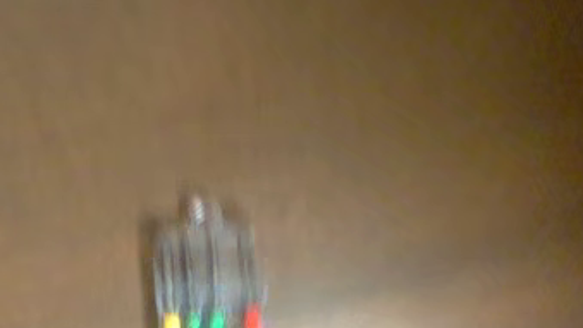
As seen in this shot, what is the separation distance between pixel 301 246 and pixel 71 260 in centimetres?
15.5

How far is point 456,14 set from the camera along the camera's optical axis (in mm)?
430

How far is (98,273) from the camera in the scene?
349 millimetres

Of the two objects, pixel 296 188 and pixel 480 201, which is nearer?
pixel 296 188

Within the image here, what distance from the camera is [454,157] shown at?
1.387 ft

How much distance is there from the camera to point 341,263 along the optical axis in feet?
1.297

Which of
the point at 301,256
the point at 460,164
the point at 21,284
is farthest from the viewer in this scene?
the point at 460,164

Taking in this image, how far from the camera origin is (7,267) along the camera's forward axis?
0.333 meters

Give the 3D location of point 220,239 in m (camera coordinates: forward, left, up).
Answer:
(0.371, 0.048, -0.051)

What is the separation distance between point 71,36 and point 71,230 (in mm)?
129

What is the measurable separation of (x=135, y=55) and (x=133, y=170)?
0.077 m

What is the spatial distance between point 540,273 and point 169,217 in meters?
0.272

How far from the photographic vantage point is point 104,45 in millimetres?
359

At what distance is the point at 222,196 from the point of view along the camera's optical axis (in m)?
0.375

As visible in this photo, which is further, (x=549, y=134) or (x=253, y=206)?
(x=549, y=134)

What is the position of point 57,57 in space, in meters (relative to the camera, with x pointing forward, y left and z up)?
(0.350, 0.154, 0.071)

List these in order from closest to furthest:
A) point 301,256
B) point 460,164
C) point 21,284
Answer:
point 21,284
point 301,256
point 460,164

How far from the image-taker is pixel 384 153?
1.340 feet

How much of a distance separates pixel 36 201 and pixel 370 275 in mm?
232

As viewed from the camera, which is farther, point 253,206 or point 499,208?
point 499,208

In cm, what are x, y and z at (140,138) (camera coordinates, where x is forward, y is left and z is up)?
(36.2, 10.1, 1.7)

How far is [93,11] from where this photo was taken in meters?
0.358

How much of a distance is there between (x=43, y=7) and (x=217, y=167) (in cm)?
15.7
